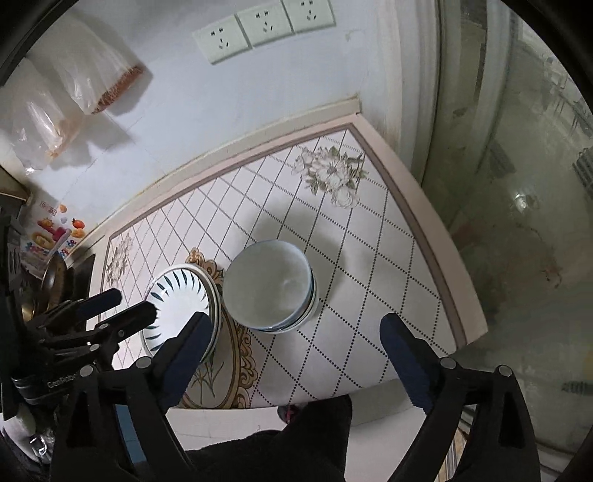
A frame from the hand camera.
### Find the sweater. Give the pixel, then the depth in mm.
No sweater in view, so I can't say.

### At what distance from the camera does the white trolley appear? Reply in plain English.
This photo doesn't show any white trolley.

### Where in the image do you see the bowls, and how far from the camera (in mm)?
(268,285), 326 millimetres

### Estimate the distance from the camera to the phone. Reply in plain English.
This image doesn't seem to have a phone in it.

